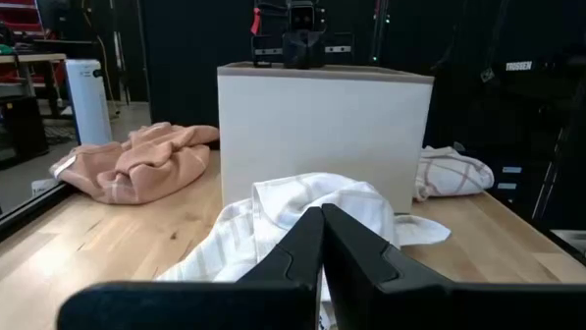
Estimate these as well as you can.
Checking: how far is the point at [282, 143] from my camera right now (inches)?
Somewhere near 18.1 in.
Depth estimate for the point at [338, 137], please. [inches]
It's roughly 18.1 in from the lens.
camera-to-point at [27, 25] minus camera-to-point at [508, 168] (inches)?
Around 84.7 in, I think.
